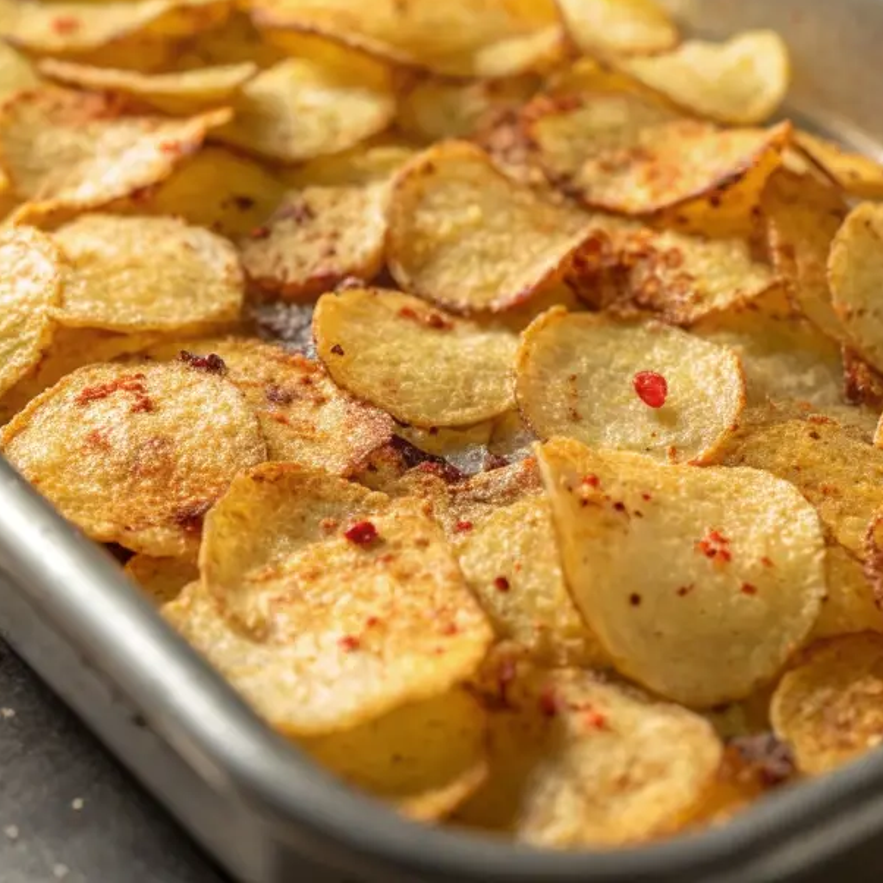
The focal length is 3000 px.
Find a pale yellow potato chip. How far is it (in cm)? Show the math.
Position in the image: (333, 600)
Opposite edges: (206, 519), (462, 681)
Apparent size = √((462 − 206)² + (681 − 519)²) = 303 px
True size ≈ 5.0 cm
Depth = focal length × true size ÷ apparent size = 3000 × 5.0 ÷ 303 = 49.5 cm
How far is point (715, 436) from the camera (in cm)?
55.6
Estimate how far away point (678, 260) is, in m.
0.612
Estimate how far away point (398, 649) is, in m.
0.480
